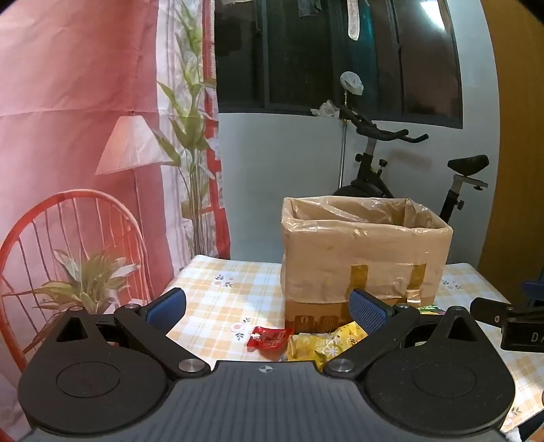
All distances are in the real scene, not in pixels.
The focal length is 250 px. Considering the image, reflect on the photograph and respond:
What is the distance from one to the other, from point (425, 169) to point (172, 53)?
1481 mm

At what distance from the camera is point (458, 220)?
119.1 cm

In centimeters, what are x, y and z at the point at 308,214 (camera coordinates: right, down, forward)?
(9.7, -3.7, 56.6)

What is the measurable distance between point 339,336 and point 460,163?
3.764 feet

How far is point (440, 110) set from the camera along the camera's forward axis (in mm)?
1187

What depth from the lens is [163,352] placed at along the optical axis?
0.211ft

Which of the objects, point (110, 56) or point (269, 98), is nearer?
point (110, 56)

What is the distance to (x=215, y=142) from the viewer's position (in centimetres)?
89.5

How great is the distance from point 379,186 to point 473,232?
0.654m

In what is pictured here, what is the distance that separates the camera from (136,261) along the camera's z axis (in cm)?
53.5

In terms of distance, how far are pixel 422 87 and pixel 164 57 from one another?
1574 millimetres

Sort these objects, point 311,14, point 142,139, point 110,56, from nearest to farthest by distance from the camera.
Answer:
point 110,56
point 142,139
point 311,14

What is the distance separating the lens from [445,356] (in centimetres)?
5.2

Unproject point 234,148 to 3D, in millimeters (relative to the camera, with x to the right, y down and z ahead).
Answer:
(-160, -425, 1273)

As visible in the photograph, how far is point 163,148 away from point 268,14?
1.416 m

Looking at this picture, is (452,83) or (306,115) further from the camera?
(306,115)

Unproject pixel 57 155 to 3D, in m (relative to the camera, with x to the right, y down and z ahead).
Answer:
(-0.336, -0.122, 0.296)

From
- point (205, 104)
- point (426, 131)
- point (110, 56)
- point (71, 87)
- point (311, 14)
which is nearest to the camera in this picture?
point (71, 87)

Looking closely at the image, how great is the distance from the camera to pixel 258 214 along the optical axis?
4.849ft

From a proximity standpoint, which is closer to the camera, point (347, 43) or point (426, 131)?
point (426, 131)

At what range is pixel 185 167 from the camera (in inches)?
28.45

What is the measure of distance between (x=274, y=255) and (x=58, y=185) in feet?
4.619

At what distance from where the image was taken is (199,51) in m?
0.687
